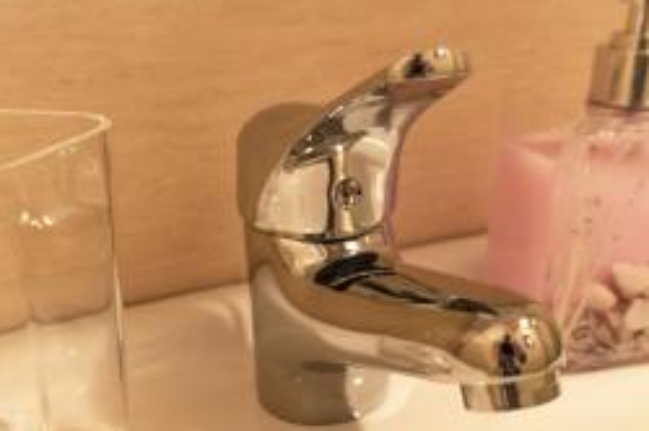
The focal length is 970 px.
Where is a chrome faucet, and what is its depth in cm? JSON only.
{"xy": [362, 268], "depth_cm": 27.1}
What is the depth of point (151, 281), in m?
0.362
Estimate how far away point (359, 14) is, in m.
0.359
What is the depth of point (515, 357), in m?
0.228
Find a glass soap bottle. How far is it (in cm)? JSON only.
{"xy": [634, 193], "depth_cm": 34.2}
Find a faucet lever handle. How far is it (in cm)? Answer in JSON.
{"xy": [338, 151], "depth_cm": 26.0}
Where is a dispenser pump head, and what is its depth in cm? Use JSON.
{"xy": [642, 37], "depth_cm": 32.6}
